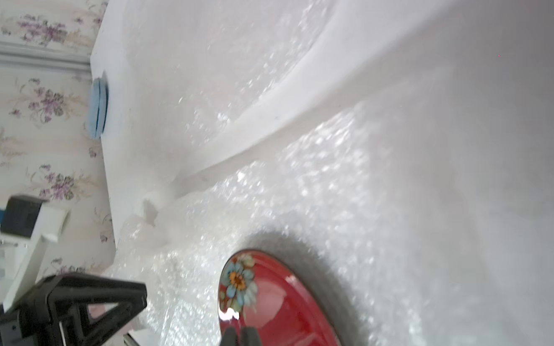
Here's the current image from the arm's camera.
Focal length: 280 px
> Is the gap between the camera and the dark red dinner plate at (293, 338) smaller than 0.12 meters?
Nope.
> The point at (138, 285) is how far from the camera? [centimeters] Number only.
25.9
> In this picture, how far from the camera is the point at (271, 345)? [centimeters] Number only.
24.0
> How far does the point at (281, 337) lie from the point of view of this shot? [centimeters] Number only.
22.9
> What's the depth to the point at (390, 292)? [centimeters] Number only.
17.5
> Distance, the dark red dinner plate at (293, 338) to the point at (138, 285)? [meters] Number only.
0.156
